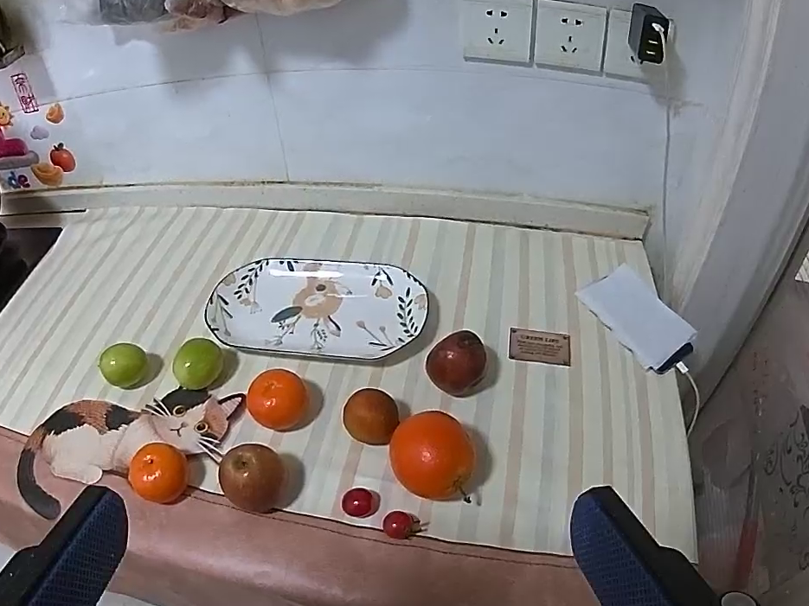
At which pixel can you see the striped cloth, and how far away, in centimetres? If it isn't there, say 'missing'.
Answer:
145,278, 76.7 cm
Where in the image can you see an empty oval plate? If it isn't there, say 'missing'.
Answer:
320,309
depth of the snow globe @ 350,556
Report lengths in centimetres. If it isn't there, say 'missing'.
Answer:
missing
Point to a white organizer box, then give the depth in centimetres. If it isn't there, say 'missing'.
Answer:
missing
